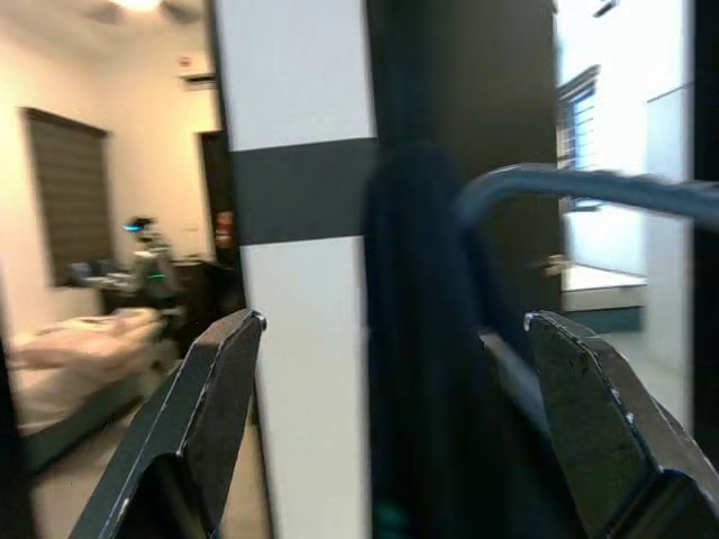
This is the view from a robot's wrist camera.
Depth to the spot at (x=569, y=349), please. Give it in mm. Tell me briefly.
In this image, the depth of the spot at (x=569, y=349) is roughly 91 millimeters.
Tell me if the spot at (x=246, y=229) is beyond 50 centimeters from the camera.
yes
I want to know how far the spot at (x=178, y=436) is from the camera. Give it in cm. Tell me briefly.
The camera is separated from the spot at (x=178, y=436) by 6.7 centimeters.
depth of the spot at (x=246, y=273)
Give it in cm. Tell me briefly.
The spot at (x=246, y=273) has a depth from the camera of 100.0 centimeters.
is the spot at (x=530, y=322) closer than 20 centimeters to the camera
yes
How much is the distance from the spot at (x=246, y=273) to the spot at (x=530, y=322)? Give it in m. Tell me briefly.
From the spot at (x=246, y=273) to the spot at (x=530, y=322) it is 0.940 meters.
